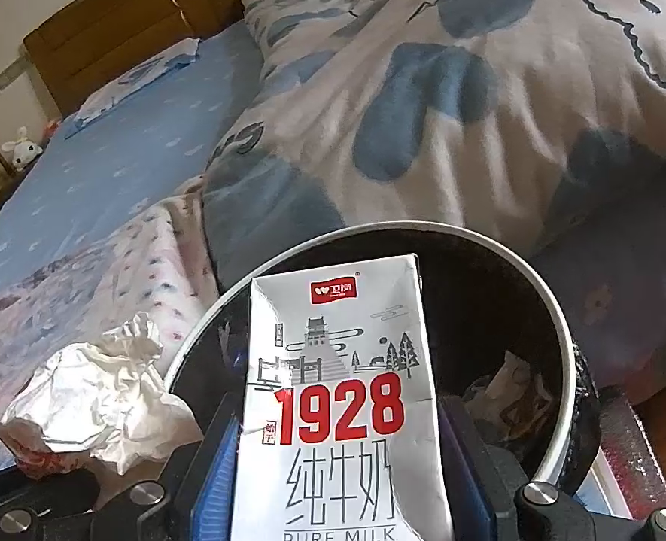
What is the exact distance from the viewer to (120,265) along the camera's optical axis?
1.324ft

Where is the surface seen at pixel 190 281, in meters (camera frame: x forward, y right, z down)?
(0.366, -0.116, 0.009)

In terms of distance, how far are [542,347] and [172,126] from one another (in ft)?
3.413

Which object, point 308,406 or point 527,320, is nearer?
point 308,406

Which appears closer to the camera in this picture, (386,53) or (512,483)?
(512,483)

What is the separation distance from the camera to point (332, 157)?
0.334 m

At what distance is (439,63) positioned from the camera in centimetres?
33.5

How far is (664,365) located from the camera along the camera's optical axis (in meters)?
0.501

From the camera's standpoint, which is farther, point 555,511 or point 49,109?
point 49,109

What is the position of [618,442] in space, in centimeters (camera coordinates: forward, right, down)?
(44.2, 33.4, 19.8)

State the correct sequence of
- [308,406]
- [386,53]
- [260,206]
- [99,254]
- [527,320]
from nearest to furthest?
[308,406] < [527,320] < [260,206] < [386,53] < [99,254]

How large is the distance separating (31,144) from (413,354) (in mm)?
2497

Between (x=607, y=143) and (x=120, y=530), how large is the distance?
1.095 feet

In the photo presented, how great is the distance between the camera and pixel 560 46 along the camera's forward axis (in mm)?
286

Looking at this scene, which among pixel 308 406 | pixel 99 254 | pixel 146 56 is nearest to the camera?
pixel 308 406

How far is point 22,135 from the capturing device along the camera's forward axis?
1.955 meters

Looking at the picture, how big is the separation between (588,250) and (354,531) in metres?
0.376

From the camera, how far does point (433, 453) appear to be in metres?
0.089

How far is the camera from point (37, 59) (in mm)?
1850

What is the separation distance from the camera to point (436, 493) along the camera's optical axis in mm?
84

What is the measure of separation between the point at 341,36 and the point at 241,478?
0.613 m

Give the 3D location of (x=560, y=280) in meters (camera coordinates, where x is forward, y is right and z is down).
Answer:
(0.382, 0.204, 0.008)

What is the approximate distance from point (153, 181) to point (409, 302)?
77.8cm
